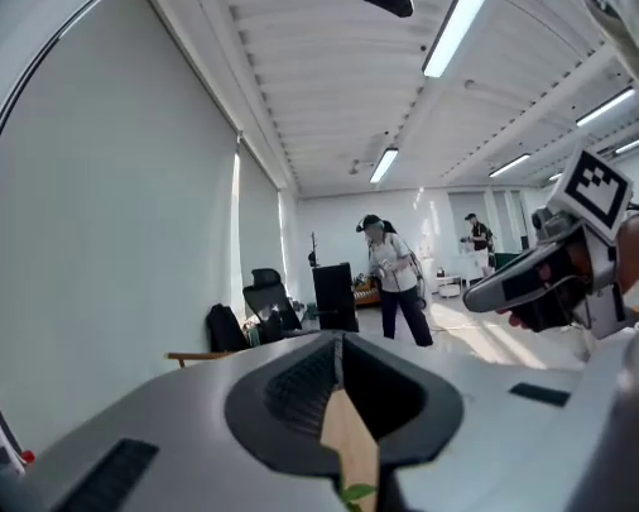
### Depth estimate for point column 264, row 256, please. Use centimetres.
Approximately 262.4 cm.

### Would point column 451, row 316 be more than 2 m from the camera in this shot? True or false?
true

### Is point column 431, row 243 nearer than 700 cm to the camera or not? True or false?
true

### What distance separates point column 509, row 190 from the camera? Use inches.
165.7 in from the camera.

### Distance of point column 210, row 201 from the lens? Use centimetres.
141.3 cm, roughly.

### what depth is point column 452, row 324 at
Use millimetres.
It's 2353 mm away.

